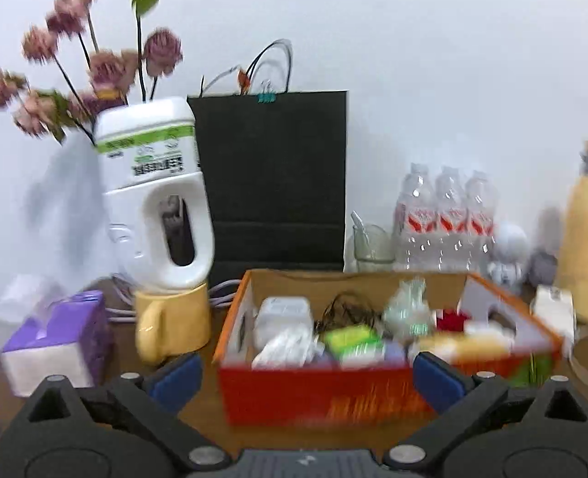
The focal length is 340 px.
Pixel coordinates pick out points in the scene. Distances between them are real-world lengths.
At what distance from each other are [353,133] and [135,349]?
1.638 feet

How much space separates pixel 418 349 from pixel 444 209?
1.115 feet

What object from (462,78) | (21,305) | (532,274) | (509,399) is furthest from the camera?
(532,274)

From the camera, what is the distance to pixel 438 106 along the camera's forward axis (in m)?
0.578

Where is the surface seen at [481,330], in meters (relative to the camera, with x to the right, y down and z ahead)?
(0.210, 0.099, 0.334)

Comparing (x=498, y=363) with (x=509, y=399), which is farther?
(x=498, y=363)

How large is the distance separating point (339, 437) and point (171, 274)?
10.04 inches

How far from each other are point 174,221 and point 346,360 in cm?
36.6

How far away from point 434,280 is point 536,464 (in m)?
0.458

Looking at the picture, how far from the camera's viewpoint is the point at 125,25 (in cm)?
55.0

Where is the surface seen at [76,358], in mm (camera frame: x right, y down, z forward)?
(-211, 108, 265)

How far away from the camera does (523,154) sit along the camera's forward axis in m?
0.587

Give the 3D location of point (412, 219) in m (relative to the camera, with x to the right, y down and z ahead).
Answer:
(0.205, -0.036, 0.573)

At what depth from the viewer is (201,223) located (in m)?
0.394

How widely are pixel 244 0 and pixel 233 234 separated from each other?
456 mm

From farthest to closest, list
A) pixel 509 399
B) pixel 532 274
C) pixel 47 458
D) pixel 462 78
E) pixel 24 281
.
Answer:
pixel 532 274 → pixel 462 78 → pixel 24 281 → pixel 509 399 → pixel 47 458

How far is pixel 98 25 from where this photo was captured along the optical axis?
546mm

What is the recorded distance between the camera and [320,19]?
54.9 cm

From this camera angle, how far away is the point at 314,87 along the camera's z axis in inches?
22.89

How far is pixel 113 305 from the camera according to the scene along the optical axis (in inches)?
19.69

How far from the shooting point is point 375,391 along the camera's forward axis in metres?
0.250

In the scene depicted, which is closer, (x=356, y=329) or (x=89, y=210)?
(x=356, y=329)
